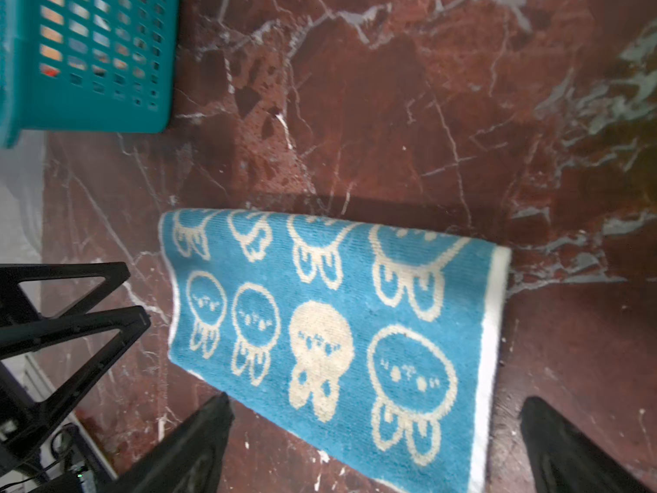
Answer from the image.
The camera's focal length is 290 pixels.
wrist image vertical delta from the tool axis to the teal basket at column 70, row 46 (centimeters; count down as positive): -10.9
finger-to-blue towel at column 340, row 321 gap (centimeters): 8.5
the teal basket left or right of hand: left
